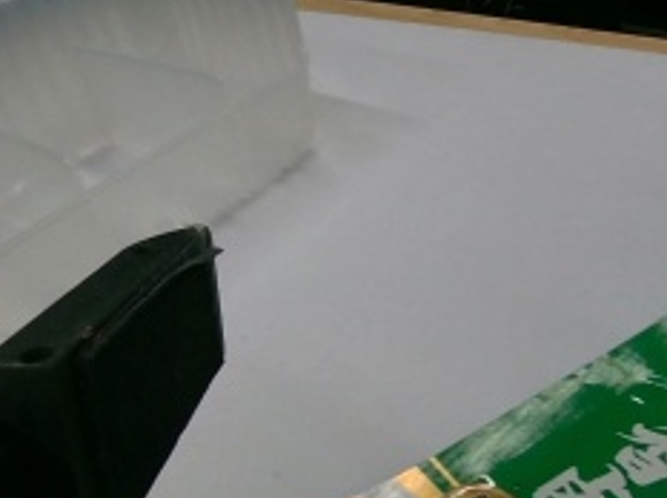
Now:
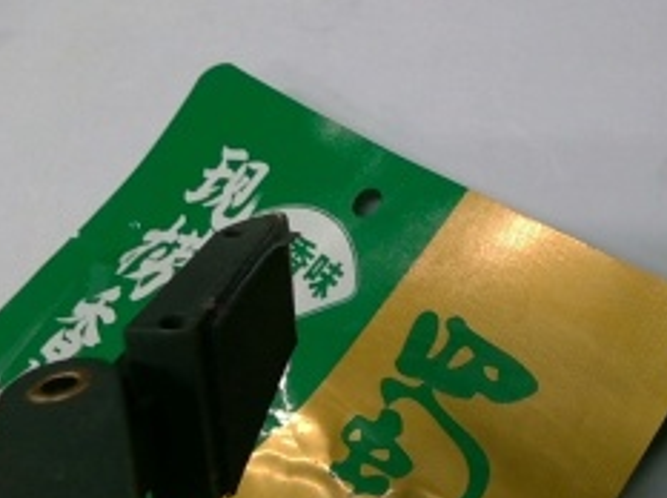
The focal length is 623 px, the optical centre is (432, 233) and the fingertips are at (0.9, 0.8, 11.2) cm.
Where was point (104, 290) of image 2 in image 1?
out of view
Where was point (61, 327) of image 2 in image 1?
[628, 444]
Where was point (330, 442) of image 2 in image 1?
out of view
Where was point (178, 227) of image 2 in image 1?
out of view
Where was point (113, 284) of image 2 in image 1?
out of view
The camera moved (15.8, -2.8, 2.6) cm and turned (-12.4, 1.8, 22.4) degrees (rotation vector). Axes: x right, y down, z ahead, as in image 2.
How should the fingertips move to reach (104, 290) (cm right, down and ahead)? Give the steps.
In image 1: out of view, so can't triangulate
Depth by eye ≈ 16.3 cm
Right of the camera = (x − centre x) × depth ÷ focal length = (104 − 432) × 16.3 ÷ 623 = -8.6 cm
Down from the camera = (y − centre y) × depth ÷ focal length = (290 − 233) × 16.3 ÷ 623 = 1.5 cm
From the fingertips = (right, down, depth) − fingertips = (-8.6, 1.5, 16.3) − (0.9, 0.8, 11.2) = (-9.5, 0.7, 5.1) cm
Would the fingertips close on that exact spot? no
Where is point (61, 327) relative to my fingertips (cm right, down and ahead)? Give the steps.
In image 1: (628, 444)
Lens distortion: small
Without the rotation = (628, 444) rotated by (12.4, -1.8, -22.4) degrees = (638, 222)
Shift in x = 638 − 61 = 577 px
Pixels from centre = 638 − 432 = 206 px
Depth = (focal length × move right − pixels from centre × move ahead) ÷ shift = (623 × 15.8 − 206 × 2.6) ÷ 577 = (9843.4 − 535.6) ÷ 577 = 9307.8 ÷ 577 = 16.1 cm
Right of the camera = (x − centre x) × depth ÷ focal length = (61 − 432) × 16.1 ÷ 623 = -9.6 cm
Down from the camera = (y − centre y) × depth ÷ focal length = (327 − 233) × 16.1 ÷ 623 = 2.4 cm
From the fingertips = (right, down, depth) − fingertips = (-9.6, 2.4, 16.1) − (0.9, 0.8, 11.2) = (-10.5, 1.6, 4.9) cm
Would the fingertips close on that exact spot? no
